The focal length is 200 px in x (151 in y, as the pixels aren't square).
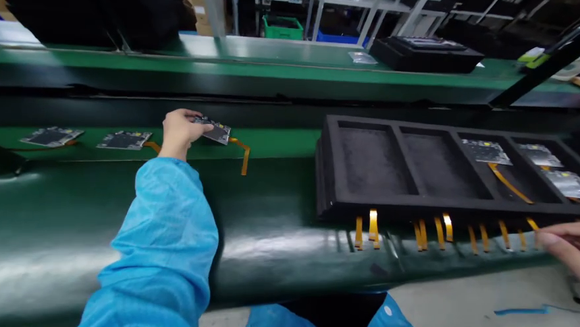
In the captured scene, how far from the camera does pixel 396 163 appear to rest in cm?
33.5

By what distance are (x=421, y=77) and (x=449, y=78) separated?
0.171m

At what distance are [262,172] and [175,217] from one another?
199mm

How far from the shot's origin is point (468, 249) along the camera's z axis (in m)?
0.386

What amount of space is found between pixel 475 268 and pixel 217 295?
0.470 meters

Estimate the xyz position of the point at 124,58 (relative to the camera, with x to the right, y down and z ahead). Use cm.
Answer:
(-60.9, -50.9, 79.9)

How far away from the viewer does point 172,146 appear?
0.361 m

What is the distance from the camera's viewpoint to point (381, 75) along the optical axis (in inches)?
32.65

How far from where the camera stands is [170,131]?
378mm

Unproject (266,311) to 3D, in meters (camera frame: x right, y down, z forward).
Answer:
(-0.049, 0.419, 0.420)

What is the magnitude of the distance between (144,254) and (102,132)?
0.450m

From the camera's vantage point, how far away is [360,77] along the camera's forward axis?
0.786 meters

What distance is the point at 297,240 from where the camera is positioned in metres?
0.363

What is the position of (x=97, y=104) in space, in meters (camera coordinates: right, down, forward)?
(-0.510, -0.205, 0.573)

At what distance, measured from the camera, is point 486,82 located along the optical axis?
0.957 m

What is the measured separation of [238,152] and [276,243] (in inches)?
11.01

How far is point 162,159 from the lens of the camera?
0.330 meters
